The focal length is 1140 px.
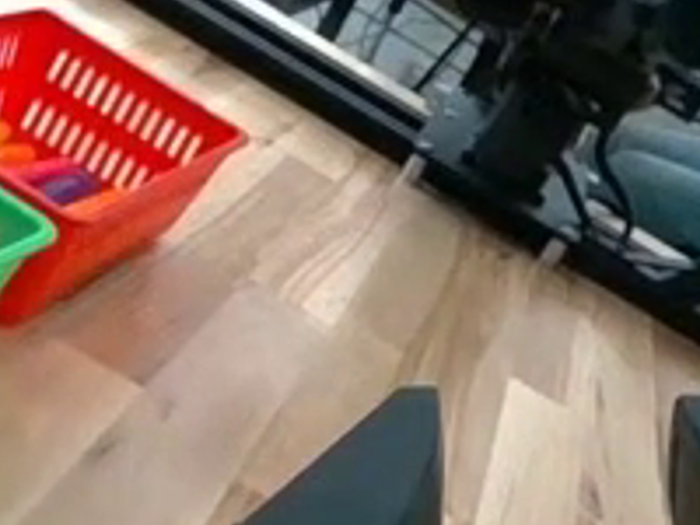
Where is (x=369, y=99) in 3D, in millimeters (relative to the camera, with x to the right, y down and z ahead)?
(15, -114, 798)

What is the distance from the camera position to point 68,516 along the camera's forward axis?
0.343 m

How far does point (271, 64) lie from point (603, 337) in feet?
0.935

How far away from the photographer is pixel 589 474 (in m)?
0.519

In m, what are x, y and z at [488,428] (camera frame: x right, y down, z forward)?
(0.063, 0.075, 0.509)

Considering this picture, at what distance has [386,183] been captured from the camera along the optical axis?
0.719m

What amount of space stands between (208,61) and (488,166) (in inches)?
7.61

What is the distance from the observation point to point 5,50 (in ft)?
1.635

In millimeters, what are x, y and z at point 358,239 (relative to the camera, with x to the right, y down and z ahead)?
(6, -12, 621)

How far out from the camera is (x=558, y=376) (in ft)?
1.959

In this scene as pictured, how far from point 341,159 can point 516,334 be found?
172 mm

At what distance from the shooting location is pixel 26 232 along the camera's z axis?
359mm

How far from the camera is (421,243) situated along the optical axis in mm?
664

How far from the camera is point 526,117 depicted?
72.8 cm

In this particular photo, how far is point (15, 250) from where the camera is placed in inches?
13.49

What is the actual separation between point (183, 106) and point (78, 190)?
0.187ft
